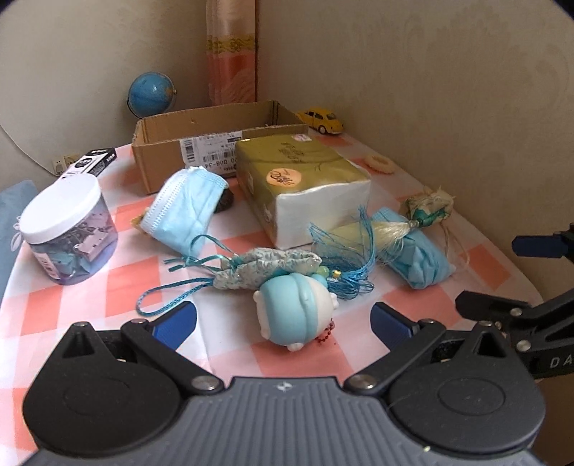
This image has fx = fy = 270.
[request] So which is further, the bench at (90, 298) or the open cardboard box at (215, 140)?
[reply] The open cardboard box
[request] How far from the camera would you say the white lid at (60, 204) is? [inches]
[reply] ~7.1 inches
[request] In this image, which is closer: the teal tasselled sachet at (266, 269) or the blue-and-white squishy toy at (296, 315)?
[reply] The blue-and-white squishy toy
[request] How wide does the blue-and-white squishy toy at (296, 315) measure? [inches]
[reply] ~1.9 inches
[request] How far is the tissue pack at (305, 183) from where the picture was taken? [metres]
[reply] ~0.217 metres
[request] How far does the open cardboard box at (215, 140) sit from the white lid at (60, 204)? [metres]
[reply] ~0.190 metres
